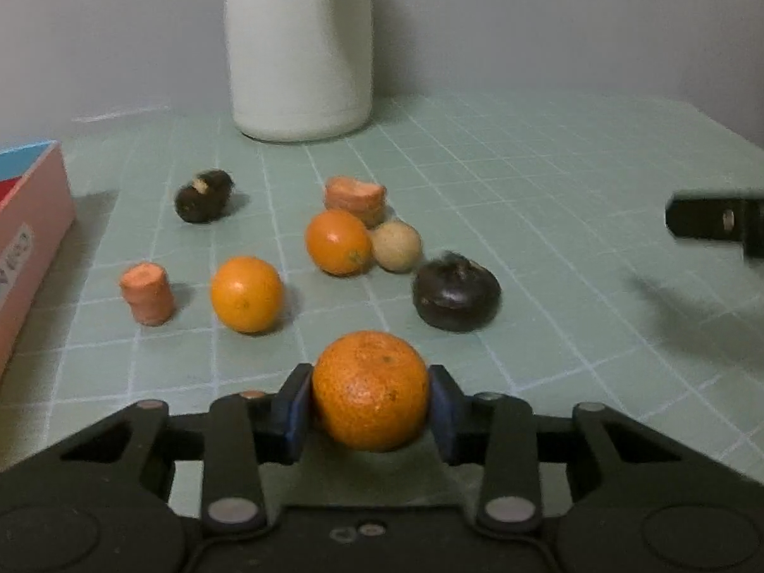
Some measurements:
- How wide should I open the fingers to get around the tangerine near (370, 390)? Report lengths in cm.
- The tangerine near (370, 390): about 3.2 centimetres.
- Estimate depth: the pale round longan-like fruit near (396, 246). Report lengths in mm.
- The camera is 224 millimetres from the pale round longan-like fruit near (396, 246).
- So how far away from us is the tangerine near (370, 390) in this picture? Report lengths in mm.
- Somewhere near 120 millimetres.
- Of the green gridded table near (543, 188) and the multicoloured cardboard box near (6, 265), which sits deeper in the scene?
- The green gridded table.
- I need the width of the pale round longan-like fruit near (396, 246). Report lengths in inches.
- Probably around 1.0 inches.
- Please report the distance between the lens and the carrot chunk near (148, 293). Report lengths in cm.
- The camera is 19.2 centimetres from the carrot chunk near (148, 293).
